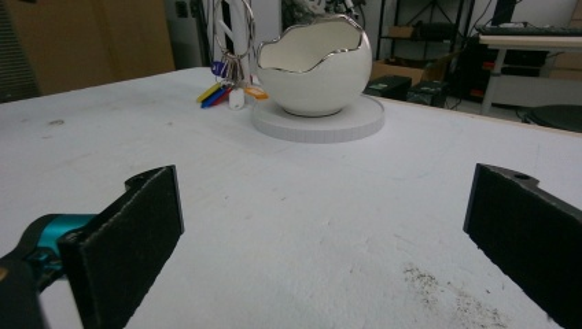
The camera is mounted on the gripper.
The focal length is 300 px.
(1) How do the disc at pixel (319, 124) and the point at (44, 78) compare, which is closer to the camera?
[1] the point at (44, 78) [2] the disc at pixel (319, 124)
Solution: 2
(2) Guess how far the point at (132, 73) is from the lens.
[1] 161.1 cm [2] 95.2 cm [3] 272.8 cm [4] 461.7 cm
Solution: 1
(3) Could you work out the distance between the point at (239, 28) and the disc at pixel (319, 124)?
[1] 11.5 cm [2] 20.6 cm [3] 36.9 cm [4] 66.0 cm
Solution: 2
